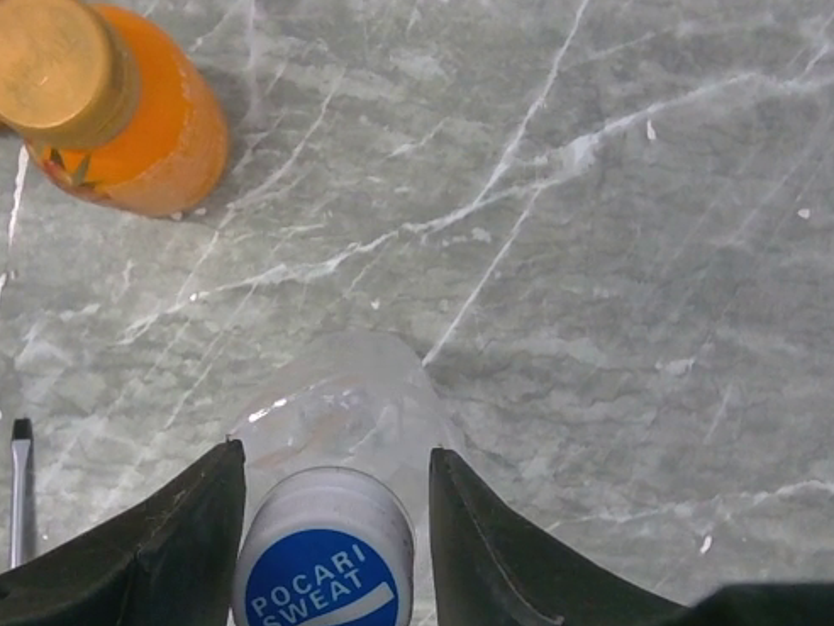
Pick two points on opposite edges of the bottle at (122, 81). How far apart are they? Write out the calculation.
True span ≈ 5.6 cm
Edge pixels: (34, 155), (171, 41)
Span in the image = √((171 − 34)² + (155 − 41)²) = 178 px
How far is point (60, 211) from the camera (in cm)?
31.8
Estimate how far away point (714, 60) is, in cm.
31.1
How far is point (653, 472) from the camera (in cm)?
33.2
